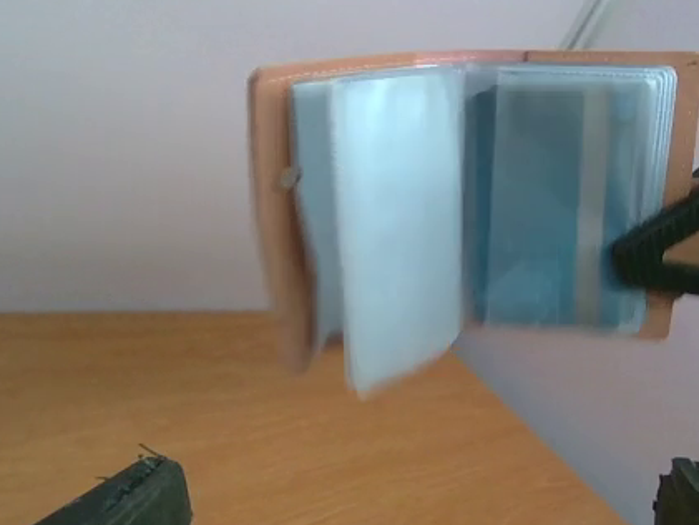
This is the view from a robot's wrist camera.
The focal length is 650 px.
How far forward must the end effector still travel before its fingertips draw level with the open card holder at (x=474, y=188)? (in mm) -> 148 millimetres
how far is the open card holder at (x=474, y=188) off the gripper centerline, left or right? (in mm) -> Right 17 millimetres
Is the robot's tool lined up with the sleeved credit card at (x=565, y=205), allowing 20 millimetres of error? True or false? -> False
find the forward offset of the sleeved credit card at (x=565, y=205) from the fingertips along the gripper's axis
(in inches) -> 5.6 inches
